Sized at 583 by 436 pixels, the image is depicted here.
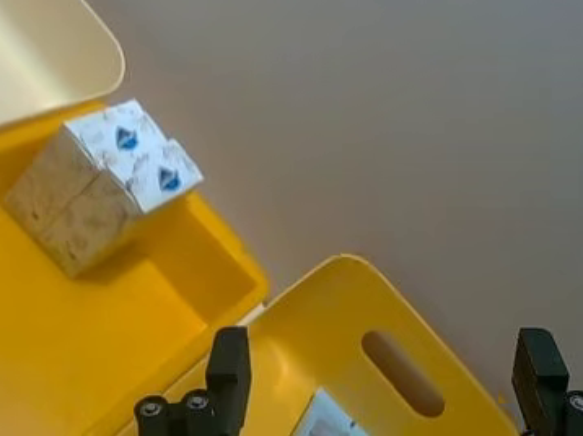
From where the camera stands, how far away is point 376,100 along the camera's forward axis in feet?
1.37

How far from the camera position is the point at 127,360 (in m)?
0.43

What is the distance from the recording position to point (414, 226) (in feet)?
1.43

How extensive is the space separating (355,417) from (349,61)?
0.27 m

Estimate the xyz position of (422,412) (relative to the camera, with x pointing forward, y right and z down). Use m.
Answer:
(0.480, 0.100, 0.148)

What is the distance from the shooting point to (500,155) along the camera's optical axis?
0.39m

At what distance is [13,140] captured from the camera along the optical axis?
1.298ft

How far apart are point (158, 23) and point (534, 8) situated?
28.0 centimetres

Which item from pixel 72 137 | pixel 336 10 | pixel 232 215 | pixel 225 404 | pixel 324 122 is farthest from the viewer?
pixel 232 215

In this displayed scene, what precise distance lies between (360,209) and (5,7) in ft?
1.08

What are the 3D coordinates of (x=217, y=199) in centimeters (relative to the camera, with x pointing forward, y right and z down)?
(52.4, -5.9, -1.5)

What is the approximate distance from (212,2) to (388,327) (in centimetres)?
26.6

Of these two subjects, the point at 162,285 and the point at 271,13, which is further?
the point at 162,285

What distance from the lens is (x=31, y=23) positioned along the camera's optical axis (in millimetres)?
521

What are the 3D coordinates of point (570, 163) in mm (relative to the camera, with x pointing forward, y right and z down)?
(364, 164, -32)

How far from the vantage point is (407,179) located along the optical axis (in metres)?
0.42

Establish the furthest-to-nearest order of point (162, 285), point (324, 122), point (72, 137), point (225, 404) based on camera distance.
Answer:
point (162, 285) → point (324, 122) → point (72, 137) → point (225, 404)

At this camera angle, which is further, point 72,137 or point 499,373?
point 499,373

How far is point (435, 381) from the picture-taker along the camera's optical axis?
0.45 meters

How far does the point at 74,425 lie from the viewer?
39.1 cm

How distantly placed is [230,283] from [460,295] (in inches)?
6.30

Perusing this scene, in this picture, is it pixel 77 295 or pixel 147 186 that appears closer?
pixel 147 186

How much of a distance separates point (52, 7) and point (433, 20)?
0.984 feet
